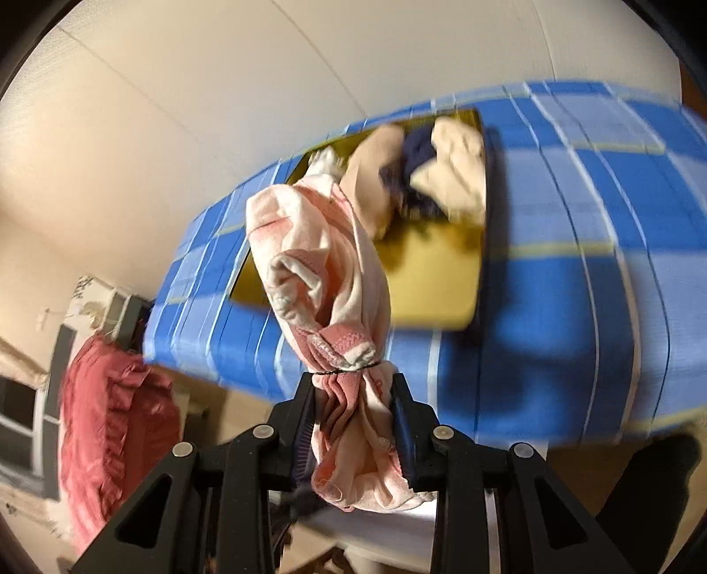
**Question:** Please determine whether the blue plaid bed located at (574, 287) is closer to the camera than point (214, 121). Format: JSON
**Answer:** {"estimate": true}

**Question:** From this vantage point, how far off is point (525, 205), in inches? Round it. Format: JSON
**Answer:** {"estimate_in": 8}

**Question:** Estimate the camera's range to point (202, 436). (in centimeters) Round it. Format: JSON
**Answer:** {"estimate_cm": 95}

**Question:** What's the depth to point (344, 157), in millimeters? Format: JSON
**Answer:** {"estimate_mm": 380}

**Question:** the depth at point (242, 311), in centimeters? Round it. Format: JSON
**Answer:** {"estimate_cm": 38}

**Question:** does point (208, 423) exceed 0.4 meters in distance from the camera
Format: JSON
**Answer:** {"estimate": true}

